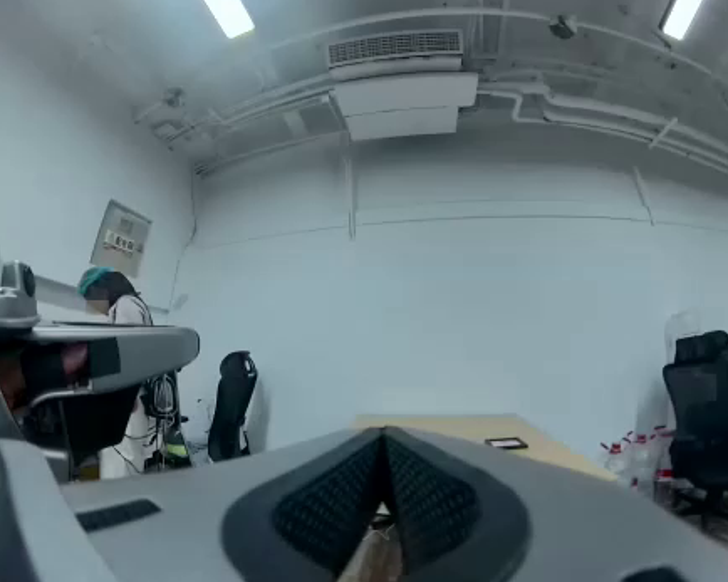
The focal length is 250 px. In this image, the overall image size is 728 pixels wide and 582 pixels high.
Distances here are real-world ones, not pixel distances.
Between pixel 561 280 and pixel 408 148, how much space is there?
1.497m

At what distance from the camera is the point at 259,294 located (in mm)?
1832

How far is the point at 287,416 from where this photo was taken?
155.3 cm

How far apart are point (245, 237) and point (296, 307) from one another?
31.57 inches

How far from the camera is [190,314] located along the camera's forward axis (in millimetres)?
1963

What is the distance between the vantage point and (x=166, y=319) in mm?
1920

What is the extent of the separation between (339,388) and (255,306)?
0.867 meters

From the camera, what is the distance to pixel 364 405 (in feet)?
4.787

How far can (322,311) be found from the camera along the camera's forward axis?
66.04 inches

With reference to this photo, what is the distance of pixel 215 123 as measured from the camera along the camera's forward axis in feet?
5.658

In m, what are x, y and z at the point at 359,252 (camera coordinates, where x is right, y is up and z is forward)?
(-0.030, 0.263, 1.722)

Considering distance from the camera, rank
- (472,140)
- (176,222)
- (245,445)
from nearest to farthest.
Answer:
(245,445)
(472,140)
(176,222)

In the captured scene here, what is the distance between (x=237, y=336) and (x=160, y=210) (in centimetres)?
129.1

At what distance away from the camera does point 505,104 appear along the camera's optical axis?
1.626 m

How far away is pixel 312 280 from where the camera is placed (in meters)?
1.752

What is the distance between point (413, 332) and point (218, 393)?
1145mm

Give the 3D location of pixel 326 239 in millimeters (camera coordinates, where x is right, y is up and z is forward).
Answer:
(-273, 374, 1812)

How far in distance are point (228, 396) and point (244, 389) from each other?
139mm

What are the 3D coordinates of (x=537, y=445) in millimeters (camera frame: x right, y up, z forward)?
(646, -579, 728)

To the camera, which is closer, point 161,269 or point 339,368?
point 339,368

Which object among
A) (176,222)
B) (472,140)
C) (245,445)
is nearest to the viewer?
(245,445)

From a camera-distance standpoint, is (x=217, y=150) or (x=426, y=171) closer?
(x=426, y=171)
